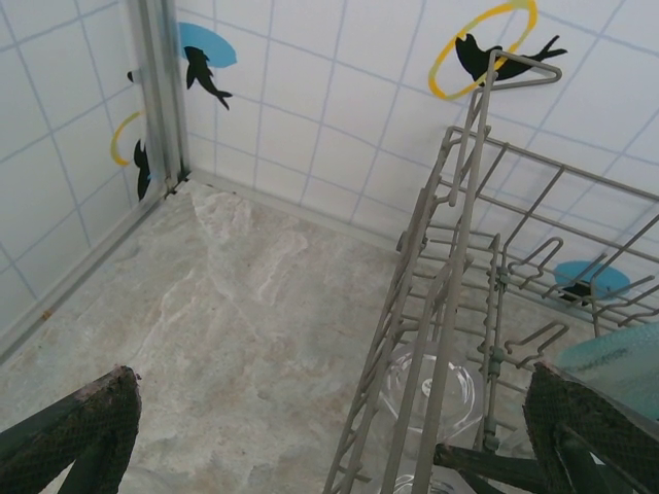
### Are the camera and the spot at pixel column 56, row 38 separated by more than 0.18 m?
Yes.

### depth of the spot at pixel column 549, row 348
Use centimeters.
Approx. 45.3 cm.

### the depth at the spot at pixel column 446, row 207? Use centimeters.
Approx. 48.9 cm.

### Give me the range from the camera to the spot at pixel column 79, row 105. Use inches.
Approx. 15.5 in.

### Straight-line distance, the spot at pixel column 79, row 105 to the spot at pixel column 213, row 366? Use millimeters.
Approx. 287 mm.

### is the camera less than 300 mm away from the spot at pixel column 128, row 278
No.

